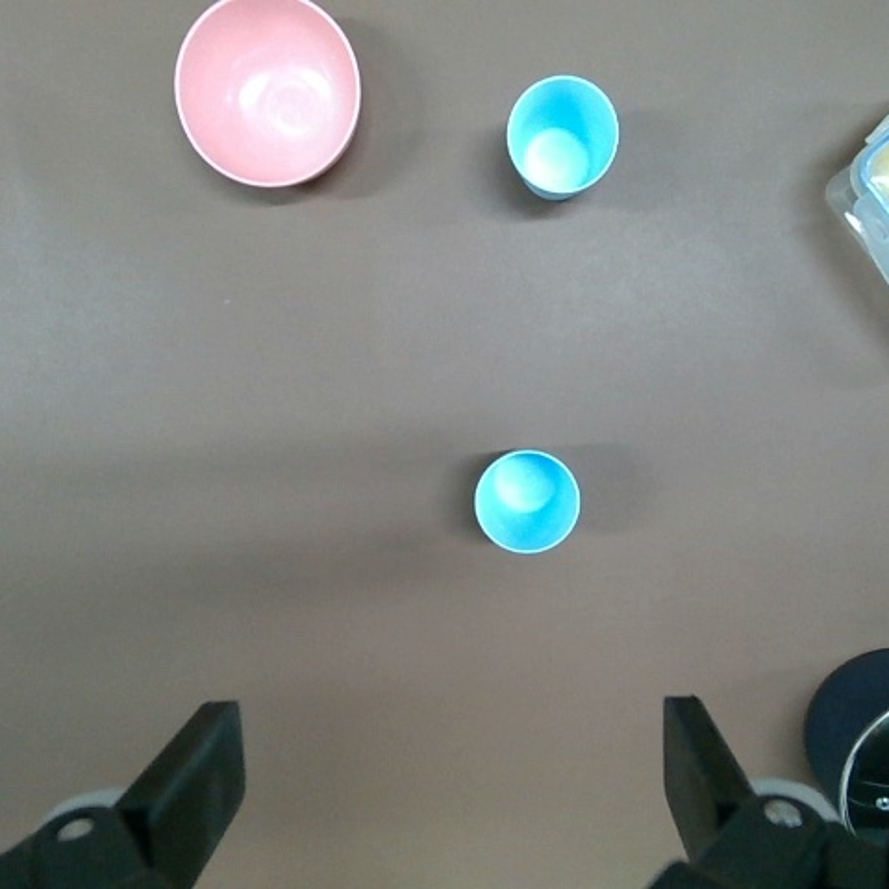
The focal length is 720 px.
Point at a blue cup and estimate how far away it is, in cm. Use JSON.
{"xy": [562, 128], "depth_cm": 54.7}
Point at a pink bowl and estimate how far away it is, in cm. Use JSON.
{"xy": [265, 84], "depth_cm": 53.8}
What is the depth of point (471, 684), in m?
0.630
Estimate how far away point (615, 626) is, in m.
0.620
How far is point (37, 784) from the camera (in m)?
0.650
